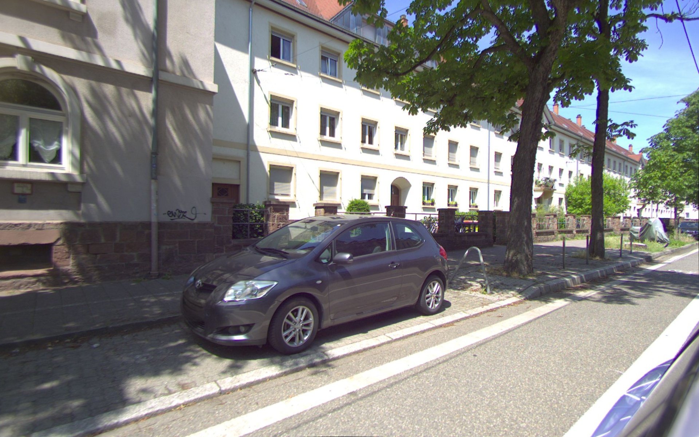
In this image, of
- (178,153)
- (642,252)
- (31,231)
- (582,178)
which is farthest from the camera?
(582,178)

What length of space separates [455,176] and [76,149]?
73.3 ft

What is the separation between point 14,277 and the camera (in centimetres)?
603

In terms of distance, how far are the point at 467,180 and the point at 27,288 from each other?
24676 mm

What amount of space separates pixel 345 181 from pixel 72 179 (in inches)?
516

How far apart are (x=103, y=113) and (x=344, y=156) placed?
12.6 m

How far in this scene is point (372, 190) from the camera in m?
20.1

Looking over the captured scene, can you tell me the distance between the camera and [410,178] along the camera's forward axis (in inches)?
861

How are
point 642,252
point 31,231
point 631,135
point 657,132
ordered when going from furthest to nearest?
1. point 657,132
2. point 642,252
3. point 631,135
4. point 31,231

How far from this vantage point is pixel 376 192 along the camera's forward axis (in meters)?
20.1

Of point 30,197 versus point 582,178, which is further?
point 582,178

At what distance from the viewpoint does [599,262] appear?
38.6 feet

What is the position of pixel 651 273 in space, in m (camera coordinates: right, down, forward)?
(8.69, 1.62, 10.24)

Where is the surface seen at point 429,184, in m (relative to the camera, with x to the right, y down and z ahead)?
(5.48, -1.83, 23.40)

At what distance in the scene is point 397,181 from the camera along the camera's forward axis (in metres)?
21.8

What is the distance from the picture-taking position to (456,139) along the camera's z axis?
2503 cm

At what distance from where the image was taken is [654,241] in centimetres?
1724

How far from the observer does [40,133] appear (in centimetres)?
649

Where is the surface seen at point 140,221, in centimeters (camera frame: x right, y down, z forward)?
(-410, 15, 727)

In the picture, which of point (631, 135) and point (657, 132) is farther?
point (657, 132)

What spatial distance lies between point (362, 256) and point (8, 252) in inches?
241

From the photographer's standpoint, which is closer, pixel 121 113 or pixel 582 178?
pixel 121 113

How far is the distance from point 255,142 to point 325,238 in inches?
471
